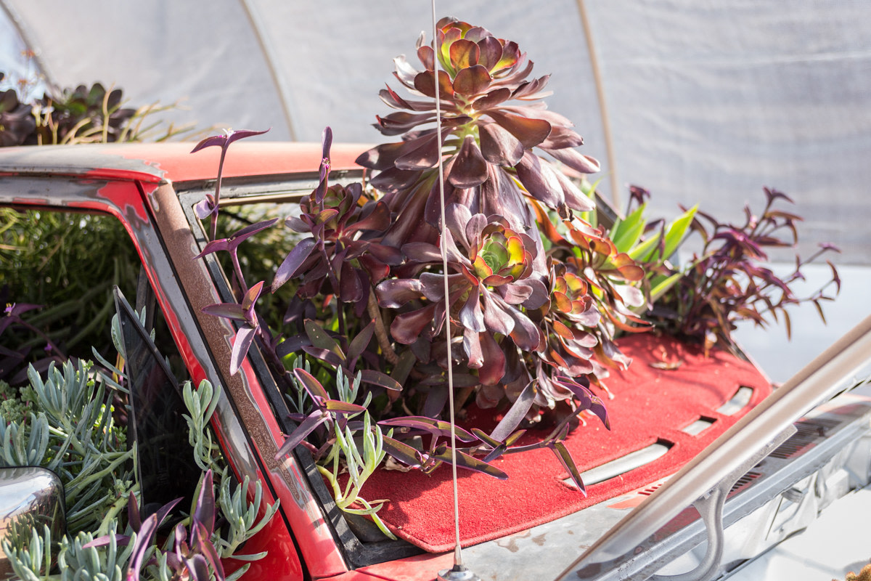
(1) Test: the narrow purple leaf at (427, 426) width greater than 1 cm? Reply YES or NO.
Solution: YES.
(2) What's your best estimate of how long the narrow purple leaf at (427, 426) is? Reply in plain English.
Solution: Judging from the image, the narrow purple leaf at (427, 426) is about 19 cm long.
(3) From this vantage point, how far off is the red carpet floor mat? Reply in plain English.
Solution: The estimated depth of the red carpet floor mat from the camera is 212 cm.
